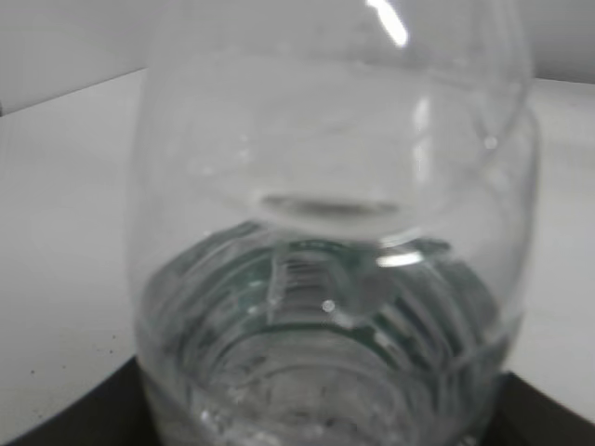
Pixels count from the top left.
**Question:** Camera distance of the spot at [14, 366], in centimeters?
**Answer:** Around 16.5 cm.

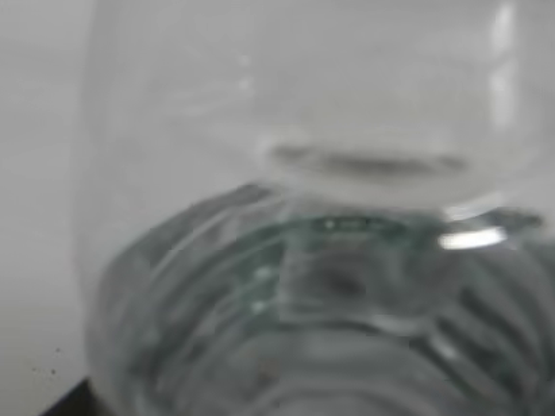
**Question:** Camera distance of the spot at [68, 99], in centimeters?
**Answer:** Around 30.9 cm.

